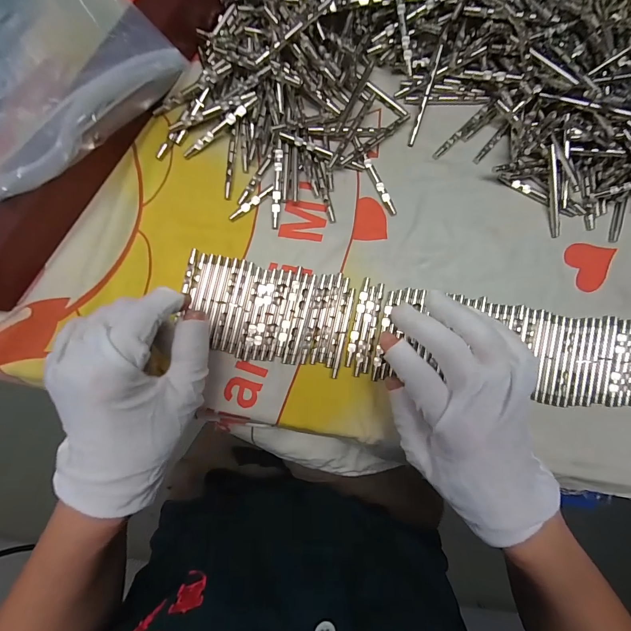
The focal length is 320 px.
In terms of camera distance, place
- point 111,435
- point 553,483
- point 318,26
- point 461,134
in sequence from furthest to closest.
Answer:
point 461,134, point 318,26, point 553,483, point 111,435

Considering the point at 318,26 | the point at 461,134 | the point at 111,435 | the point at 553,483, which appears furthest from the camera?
the point at 461,134

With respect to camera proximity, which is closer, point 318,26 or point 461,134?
point 318,26

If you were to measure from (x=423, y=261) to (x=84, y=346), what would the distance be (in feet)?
0.741

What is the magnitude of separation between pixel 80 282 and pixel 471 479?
28.4 cm

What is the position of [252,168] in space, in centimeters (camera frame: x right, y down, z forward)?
(-4.9, -11.4, 24.6)

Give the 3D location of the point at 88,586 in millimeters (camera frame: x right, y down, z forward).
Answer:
(-144, 172, 203)

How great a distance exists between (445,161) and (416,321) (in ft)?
0.464

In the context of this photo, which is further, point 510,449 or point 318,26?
point 318,26

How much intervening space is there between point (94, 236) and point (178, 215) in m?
0.060

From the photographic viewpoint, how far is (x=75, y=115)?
0.195 metres

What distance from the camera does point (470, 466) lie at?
0.568 ft

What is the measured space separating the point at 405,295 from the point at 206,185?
0.174m

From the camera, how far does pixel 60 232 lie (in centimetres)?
23.6

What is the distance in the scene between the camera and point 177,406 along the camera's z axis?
181 millimetres

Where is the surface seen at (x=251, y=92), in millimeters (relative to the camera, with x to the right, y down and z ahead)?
(-47, -163, 234)

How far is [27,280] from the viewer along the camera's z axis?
234 mm

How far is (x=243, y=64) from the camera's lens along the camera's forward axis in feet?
0.759

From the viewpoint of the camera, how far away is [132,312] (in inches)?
6.61

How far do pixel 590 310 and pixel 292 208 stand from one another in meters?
0.248

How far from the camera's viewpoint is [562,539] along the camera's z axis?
7.92 inches

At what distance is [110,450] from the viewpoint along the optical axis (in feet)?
0.554
